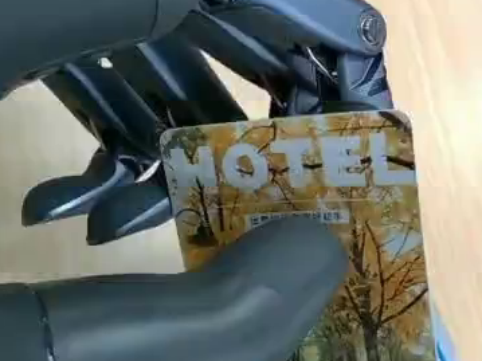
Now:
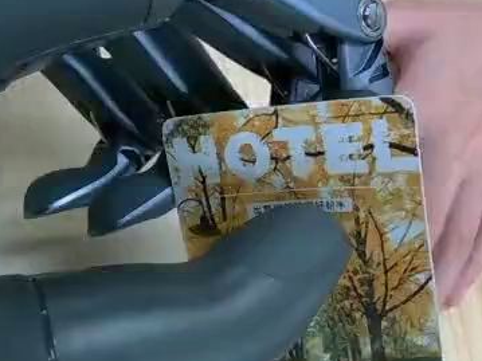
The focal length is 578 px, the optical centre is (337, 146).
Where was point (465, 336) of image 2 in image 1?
out of view
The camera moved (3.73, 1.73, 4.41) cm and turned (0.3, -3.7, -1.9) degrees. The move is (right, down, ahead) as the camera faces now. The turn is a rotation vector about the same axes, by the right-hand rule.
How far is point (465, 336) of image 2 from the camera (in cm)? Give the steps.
In image 1: out of view, so can't triangulate
Estimated depth ≈ 22.7 cm
